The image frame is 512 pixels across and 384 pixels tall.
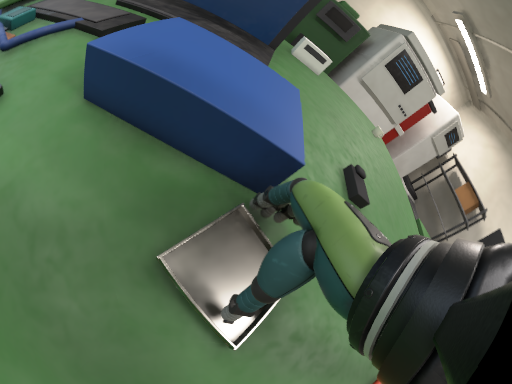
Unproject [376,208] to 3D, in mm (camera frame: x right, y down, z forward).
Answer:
(376, 51, 525)

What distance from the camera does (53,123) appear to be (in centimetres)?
12.3

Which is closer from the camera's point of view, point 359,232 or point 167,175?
point 359,232

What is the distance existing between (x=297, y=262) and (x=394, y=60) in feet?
8.551

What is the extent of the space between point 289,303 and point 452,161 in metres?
4.773

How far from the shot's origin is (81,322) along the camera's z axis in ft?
0.269

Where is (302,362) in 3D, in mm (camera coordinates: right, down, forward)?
(57, 209, 169)

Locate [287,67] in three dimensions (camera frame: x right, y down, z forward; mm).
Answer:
(134, -528, 699)

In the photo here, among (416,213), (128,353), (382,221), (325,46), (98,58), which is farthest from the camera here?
(416,213)

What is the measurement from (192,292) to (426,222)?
432.0 centimetres

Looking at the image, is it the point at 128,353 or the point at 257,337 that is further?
the point at 257,337

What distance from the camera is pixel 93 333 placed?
0.275ft

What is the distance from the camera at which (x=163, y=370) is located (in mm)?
100

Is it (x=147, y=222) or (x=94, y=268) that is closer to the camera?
(x=94, y=268)

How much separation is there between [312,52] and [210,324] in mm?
1297

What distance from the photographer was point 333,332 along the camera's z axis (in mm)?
216

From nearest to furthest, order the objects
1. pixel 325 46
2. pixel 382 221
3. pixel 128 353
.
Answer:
pixel 128 353 < pixel 382 221 < pixel 325 46

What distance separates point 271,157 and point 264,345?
0.203m

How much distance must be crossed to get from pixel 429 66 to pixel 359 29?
39.22 inches

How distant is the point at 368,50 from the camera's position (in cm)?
171.7

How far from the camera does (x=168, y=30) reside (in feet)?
0.619

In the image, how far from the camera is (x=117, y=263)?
0.126 metres

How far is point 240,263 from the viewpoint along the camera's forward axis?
19.0 centimetres
